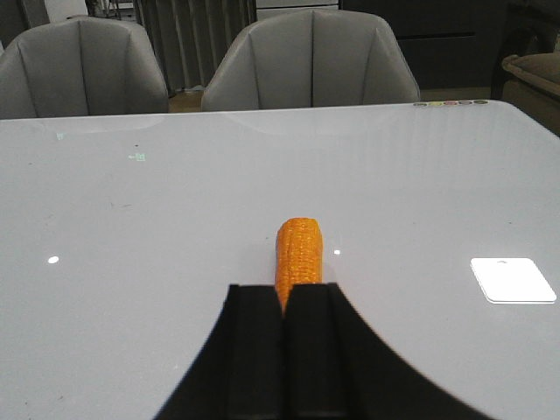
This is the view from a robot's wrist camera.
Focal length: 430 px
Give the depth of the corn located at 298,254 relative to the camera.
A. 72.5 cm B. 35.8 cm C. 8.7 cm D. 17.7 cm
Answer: B
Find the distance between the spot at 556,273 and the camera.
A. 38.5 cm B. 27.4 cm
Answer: A
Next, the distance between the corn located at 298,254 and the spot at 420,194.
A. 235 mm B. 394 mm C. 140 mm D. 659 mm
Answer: A
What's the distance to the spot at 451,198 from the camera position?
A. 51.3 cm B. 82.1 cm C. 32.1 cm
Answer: A
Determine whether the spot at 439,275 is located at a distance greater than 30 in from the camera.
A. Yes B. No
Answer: B
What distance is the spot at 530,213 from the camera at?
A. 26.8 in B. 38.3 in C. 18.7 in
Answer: C
